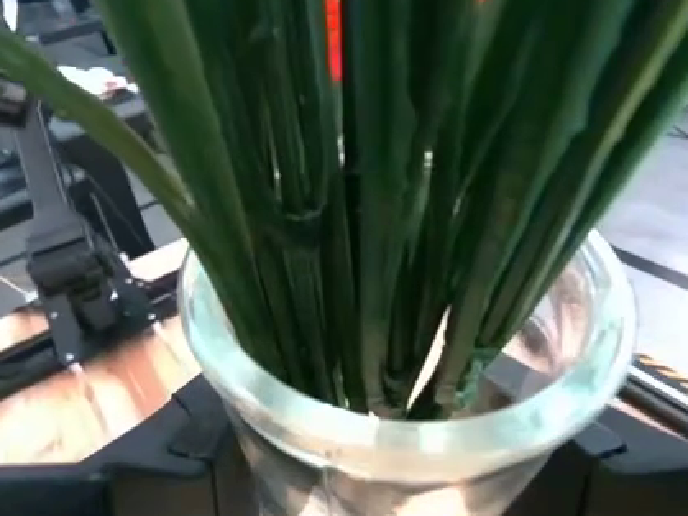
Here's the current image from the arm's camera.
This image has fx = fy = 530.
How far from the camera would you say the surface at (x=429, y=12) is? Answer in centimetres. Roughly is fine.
5 centimetres
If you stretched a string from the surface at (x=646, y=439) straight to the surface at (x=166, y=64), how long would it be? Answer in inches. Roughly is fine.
3 inches
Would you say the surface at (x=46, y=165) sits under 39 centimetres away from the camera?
no
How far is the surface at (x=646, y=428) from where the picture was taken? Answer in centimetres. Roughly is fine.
7 centimetres
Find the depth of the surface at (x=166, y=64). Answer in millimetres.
46 millimetres
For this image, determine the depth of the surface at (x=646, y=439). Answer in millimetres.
64 millimetres
